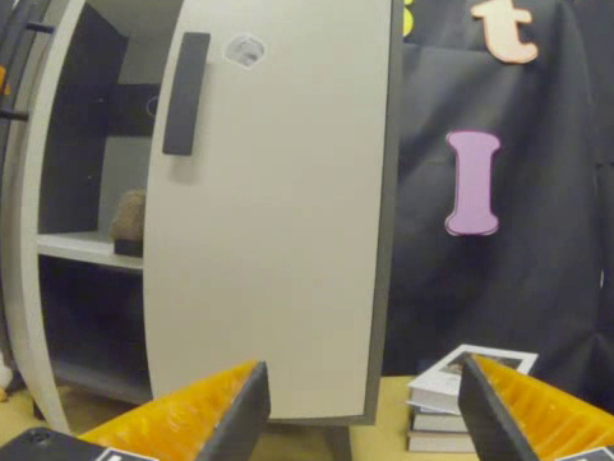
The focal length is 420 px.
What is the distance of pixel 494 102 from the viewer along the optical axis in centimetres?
96.2

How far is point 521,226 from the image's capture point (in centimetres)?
97.8

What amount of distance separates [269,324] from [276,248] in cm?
9.5

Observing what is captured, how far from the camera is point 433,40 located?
0.977 meters

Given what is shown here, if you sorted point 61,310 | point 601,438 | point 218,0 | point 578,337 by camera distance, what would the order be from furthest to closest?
point 578,337, point 61,310, point 218,0, point 601,438

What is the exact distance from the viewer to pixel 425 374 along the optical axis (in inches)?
25.87

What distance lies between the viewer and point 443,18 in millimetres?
977

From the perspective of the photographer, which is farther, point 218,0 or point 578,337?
point 578,337

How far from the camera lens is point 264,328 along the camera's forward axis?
432 millimetres

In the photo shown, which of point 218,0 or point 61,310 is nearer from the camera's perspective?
point 218,0

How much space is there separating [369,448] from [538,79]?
1115mm

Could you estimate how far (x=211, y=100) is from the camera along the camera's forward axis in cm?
41.6

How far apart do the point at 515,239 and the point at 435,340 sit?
36.8 cm

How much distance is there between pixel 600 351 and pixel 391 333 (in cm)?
63.5

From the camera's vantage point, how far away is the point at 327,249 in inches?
17.13

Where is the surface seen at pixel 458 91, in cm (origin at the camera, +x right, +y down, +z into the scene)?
(39.4, -41.5, 96.5)

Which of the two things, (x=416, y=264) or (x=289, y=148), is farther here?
(x=416, y=264)

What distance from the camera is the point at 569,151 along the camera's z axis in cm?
94.5

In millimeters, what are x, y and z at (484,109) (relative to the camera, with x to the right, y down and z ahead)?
(466, -364, 967)

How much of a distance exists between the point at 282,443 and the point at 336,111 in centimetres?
52.0

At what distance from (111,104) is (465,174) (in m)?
0.841

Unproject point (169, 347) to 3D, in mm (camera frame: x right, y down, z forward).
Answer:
(-157, 150, 426)

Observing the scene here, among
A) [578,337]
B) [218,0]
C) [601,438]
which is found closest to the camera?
[601,438]
